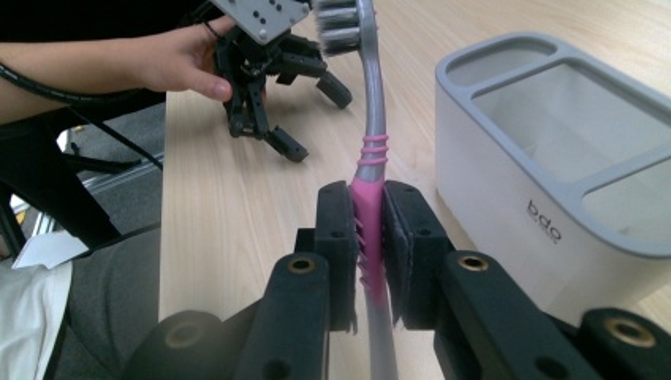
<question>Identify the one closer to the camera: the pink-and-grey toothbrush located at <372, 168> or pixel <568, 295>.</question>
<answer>That would be the pink-and-grey toothbrush located at <372, 168>.</answer>
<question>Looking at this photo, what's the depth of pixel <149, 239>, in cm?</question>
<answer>That's 39.9 cm.</answer>
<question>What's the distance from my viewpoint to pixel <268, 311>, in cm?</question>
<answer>About 5.8 cm from the camera.</answer>
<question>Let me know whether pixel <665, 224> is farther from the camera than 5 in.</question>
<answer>Yep.</answer>
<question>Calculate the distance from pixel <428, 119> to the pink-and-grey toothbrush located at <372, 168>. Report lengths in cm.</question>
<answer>Approximately 27.1 cm.</answer>
